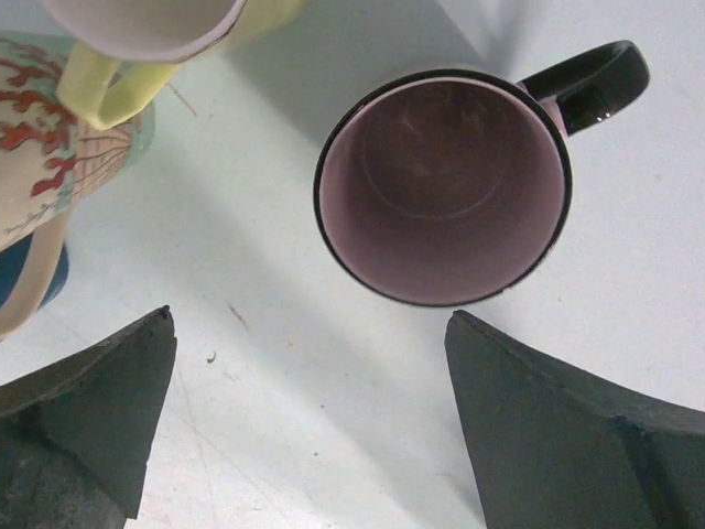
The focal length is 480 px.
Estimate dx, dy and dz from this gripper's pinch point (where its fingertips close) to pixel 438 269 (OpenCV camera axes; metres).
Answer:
(0.050, -0.015, 0.059)

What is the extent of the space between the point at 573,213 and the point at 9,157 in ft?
0.842

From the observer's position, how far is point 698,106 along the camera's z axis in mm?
228

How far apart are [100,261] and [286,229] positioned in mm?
138

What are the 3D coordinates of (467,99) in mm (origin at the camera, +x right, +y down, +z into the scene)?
(55, -80, 234)

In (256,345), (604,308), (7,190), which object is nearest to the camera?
(7,190)

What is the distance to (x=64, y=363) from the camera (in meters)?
0.095

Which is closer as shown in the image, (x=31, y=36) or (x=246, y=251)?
(x=31, y=36)

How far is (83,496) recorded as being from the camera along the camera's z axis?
0.085m

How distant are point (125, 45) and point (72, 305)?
26.0cm

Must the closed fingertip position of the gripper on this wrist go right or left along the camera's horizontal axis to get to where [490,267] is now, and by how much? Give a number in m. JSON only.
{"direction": "right", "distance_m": 0.068}

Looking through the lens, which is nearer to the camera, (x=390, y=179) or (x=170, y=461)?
(x=390, y=179)

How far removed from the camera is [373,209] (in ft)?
0.796

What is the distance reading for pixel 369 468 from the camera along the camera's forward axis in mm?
364

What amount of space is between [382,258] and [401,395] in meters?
0.153

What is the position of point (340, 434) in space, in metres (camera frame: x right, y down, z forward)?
(-0.009, 0.126, 0.352)

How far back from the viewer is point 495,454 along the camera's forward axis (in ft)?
0.371

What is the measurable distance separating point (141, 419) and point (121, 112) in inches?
4.85

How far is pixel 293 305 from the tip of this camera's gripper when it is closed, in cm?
16.1

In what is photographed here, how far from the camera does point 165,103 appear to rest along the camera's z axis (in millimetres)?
259

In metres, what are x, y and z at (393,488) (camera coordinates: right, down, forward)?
(0.031, 0.173, 0.370)

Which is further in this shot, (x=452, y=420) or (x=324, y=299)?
(x=452, y=420)

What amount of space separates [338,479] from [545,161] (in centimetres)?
29.6

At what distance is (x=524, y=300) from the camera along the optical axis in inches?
11.19

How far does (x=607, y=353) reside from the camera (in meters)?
0.292

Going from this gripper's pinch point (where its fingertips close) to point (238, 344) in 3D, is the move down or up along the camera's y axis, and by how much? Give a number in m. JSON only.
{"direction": "down", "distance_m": 0.039}

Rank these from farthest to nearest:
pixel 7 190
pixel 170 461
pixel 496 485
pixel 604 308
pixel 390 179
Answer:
pixel 170 461, pixel 604 308, pixel 390 179, pixel 7 190, pixel 496 485
